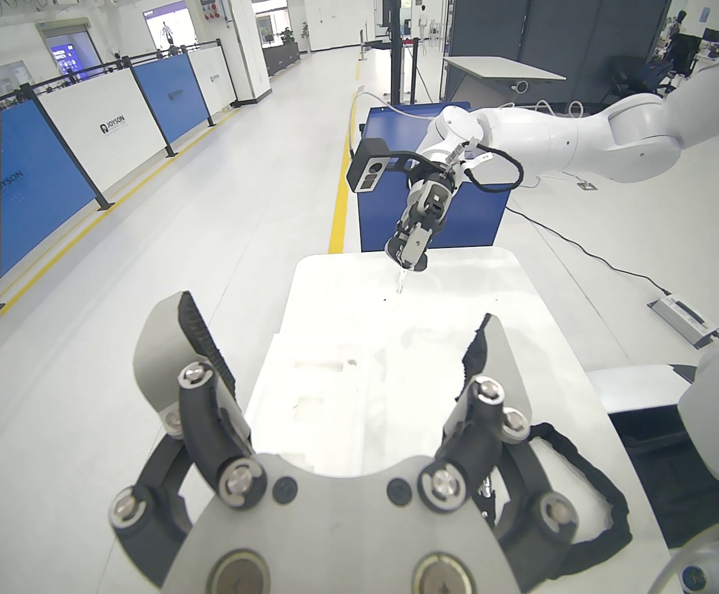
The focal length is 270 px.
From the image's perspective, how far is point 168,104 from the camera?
3.48 meters

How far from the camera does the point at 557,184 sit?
2.10 meters

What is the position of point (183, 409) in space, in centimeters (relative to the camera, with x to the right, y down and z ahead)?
(-4.7, 3.1, 7.7)

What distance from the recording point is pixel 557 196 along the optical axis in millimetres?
1982

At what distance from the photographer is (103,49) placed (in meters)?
3.43

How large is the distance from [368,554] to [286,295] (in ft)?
5.04

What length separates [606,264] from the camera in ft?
4.85

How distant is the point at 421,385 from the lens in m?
0.49

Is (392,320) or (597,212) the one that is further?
(597,212)

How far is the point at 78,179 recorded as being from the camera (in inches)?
94.01

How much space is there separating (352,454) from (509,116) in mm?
538

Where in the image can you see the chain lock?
[618, 517]

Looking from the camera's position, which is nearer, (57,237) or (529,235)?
(529,235)

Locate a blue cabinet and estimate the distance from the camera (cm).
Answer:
(476, 215), 74.0 cm

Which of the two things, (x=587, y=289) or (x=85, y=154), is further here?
(x=85, y=154)

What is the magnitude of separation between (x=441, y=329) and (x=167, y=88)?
4887 mm

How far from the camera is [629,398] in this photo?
2.149 feet

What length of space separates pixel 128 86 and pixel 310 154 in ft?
7.46

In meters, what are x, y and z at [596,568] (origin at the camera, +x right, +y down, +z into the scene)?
(0.319, 0.337, 0.287)
